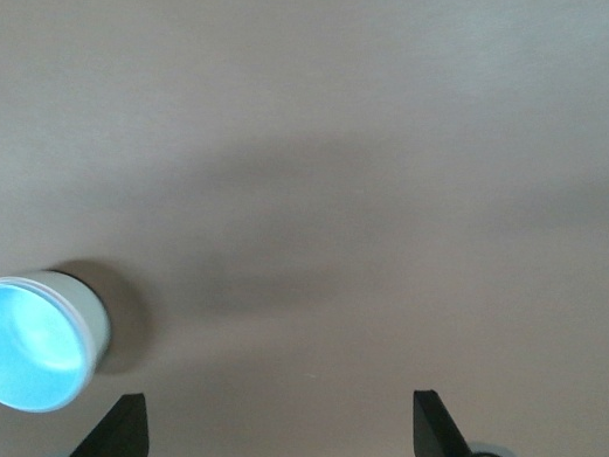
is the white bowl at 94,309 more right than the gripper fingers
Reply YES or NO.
NO

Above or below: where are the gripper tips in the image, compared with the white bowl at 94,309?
below

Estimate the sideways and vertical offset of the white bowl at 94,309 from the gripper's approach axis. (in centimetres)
left by 17.5 centimetres and down by 3.2 centimetres

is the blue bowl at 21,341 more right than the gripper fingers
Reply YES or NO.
NO

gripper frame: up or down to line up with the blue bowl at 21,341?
down

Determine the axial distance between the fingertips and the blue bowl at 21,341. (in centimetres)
approximately 23.0 centimetres

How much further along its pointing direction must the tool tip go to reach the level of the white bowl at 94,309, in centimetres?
approximately 22.8 centimetres

